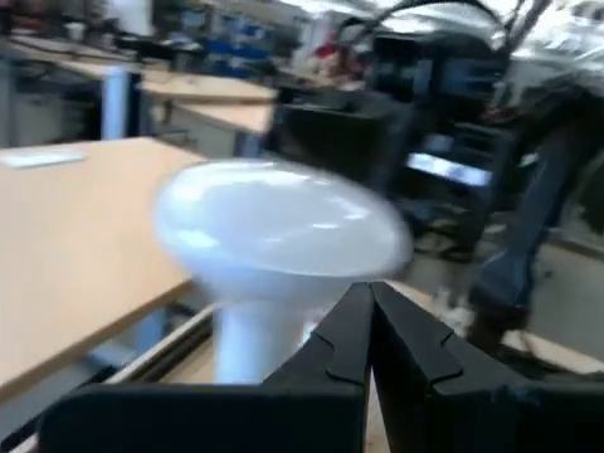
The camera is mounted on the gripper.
How far do you reckon the spot at pixel (437,33) is from the spot at pixel (281,121), in centimetres? No need to be exact. Format: JSON
=> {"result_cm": 12}
Depth to the spot at pixel (84,283), please. [centimetres] No need to be exact. Format: JSON
=> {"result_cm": 64}
For my depth test, please say which of the spot at pixel (437,33) and the spot at pixel (317,368) is the farther object. Format: JSON
=> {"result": "spot at pixel (437,33)"}
How far off is the spot at pixel (122,112) from whoever took this picture, in centimetres? No need to be exact. Format: JSON
=> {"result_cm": 208}
Camera distance of the spot at pixel (453,336), in centimetres? No need to be exact. Format: JSON
=> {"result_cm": 7}
What's the z-distance of the spot at pixel (507,259) from the camera, in centimetres? No need to be exact. Format: JSON
=> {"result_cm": 55}
